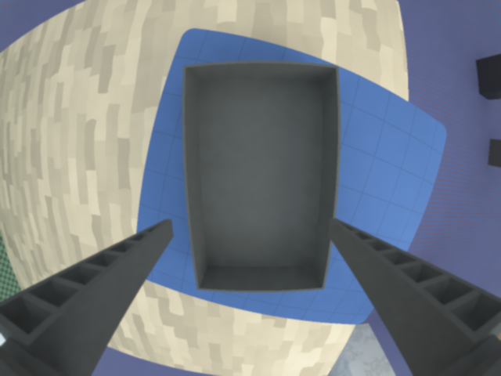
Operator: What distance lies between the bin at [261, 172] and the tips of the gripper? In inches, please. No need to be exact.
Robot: 6 in
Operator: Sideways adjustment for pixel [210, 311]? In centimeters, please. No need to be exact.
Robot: Left by 7 cm
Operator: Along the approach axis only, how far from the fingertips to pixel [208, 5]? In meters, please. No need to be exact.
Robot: 0.15 m
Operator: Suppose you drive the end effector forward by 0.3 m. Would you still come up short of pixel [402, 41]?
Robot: Nope
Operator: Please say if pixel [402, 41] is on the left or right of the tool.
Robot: Right
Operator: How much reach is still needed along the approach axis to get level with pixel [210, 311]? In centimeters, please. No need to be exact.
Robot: 15 cm
